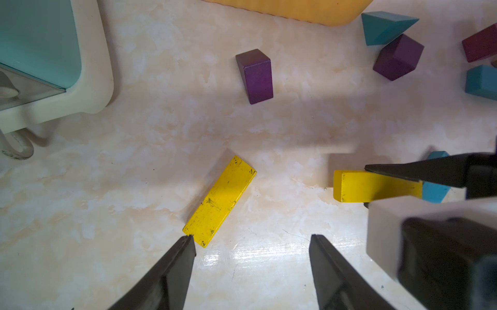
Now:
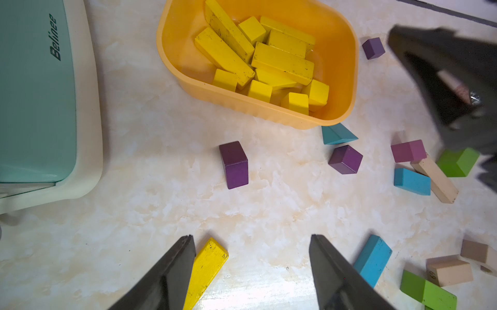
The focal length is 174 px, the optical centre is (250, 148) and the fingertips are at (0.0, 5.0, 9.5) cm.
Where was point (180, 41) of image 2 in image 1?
out of view
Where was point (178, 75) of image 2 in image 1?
out of view
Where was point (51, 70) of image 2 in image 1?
out of view
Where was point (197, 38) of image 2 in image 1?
out of view
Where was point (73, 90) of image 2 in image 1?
out of view
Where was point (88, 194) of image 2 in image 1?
[105, 112]
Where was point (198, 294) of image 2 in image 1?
[227, 209]
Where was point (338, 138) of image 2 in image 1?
[388, 23]
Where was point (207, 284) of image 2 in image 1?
[236, 199]
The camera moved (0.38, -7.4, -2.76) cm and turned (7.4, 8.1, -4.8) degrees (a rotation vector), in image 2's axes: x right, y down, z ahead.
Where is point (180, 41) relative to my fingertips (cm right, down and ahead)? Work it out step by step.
In image 1: out of view, so can't triangulate
Depth ≈ 22.8 cm
Right of the camera ≈ -9.3 cm
Down from the camera ≈ -13.2 cm
Offset = (right, down, depth) − fingertips = (-9.3, -13.2, 22.8) − (0.0, 5.0, 9.5) = (-9.3, -18.2, 13.3) cm
Between the fingers? no
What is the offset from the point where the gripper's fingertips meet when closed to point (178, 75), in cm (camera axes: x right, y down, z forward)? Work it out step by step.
In image 1: out of view, so can't triangulate
Depth ≈ 17.6 cm
Right of the camera ≈ -7.3 cm
Down from the camera ≈ -6.9 cm
Offset = (right, down, depth) − fingertips = (-7.3, -6.9, 17.6) − (0.0, 5.0, 9.5) = (-7.3, -11.9, 8.1) cm
Between the fingers? no
